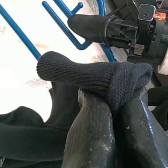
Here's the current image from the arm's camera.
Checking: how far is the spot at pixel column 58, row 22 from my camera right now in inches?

The image puts the spot at pixel column 58, row 22 at a depth of 9.0 inches.

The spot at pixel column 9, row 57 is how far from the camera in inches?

Judging by eye, the spot at pixel column 9, row 57 is 32.5 inches from the camera.

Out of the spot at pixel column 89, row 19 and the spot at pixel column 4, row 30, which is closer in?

From the camera's viewpoint, the closer of the spot at pixel column 89, row 19 and the spot at pixel column 4, row 30 is the spot at pixel column 89, row 19.

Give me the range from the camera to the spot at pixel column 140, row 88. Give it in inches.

Looking through the camera, the spot at pixel column 140, row 88 is about 3.0 inches away.

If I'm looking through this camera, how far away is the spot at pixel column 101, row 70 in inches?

The distance between the lens and the spot at pixel column 101, row 70 is 2.9 inches.

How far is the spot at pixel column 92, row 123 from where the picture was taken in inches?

The range from the camera to the spot at pixel column 92, row 123 is 2.3 inches.

